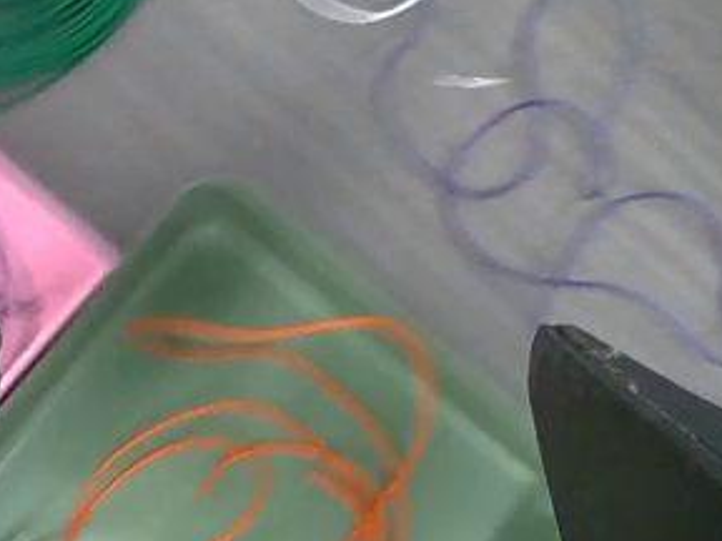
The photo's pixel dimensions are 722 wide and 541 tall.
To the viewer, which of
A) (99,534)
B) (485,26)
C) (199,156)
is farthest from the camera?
(485,26)

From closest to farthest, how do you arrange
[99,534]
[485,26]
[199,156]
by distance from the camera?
[99,534] < [199,156] < [485,26]

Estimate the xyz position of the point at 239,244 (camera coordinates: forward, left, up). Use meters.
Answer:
(0.349, 0.044, 0.010)

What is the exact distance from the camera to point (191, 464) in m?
0.34

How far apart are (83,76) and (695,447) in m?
0.30

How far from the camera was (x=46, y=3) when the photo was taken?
0.34 m

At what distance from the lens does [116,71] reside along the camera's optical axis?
0.35 m

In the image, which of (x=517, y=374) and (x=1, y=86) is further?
(x=517, y=374)

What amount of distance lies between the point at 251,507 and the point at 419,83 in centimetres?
16.6

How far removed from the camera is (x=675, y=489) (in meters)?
0.10

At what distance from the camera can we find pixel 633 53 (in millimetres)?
386

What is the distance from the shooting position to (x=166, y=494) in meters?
0.34

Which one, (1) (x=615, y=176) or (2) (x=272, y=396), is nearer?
(2) (x=272, y=396)

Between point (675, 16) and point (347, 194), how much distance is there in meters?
0.15

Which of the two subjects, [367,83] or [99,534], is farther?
[367,83]

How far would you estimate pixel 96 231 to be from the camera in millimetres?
342

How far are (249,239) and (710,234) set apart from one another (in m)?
0.17

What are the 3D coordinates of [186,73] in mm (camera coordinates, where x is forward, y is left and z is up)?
(354, 64, 72)

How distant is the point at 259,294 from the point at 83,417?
0.242 feet

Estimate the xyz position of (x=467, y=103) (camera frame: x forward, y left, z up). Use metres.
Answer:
(0.372, -0.039, 0.063)

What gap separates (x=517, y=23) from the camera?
14.93 inches

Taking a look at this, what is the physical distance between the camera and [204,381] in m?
0.34

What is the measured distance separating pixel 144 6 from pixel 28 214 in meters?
0.09
